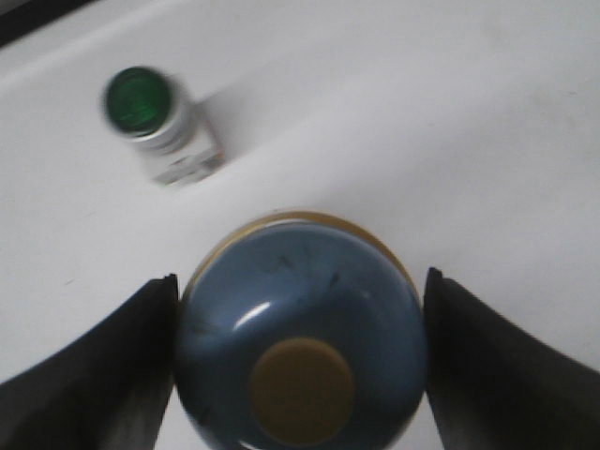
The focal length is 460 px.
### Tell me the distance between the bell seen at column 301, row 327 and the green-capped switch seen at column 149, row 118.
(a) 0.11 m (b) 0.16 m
a

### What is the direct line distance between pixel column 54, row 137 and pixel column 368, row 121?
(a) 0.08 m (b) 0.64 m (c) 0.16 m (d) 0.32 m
c

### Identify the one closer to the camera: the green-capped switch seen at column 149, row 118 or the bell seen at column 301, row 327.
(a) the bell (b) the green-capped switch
a

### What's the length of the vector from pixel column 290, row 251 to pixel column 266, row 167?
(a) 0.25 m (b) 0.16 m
b

